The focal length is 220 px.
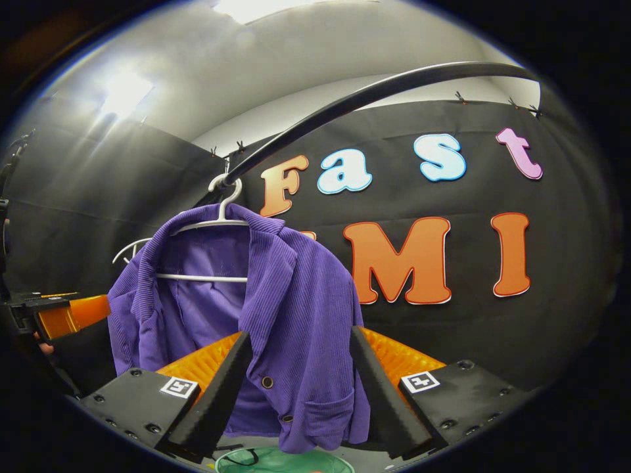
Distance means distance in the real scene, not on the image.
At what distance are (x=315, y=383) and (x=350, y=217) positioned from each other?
656 mm

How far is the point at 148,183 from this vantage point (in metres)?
0.89

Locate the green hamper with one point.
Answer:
(284, 462)

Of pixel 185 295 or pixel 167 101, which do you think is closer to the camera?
pixel 185 295

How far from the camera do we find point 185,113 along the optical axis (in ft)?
6.69

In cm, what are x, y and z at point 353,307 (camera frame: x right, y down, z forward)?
(5.9, 12.0, 29.6)

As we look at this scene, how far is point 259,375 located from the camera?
0.24 m

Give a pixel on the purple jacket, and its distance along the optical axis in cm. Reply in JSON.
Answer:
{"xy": [294, 308], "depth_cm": 27.3}

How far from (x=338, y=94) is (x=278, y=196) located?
153.9 cm

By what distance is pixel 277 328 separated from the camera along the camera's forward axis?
0.27m

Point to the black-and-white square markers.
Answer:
[179,387]

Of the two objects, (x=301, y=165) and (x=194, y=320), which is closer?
(x=194, y=320)

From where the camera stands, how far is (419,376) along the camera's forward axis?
67 millimetres

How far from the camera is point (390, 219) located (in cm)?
71.5

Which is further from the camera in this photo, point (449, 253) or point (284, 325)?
point (449, 253)

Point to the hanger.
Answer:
(224, 221)

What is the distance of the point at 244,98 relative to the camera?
1.99 m

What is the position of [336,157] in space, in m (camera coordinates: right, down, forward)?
(0.100, -0.406, 0.906)

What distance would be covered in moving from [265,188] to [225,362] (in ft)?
3.57

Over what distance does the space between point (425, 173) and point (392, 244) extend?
1.084ft

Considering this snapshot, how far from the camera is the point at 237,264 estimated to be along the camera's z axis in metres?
0.34
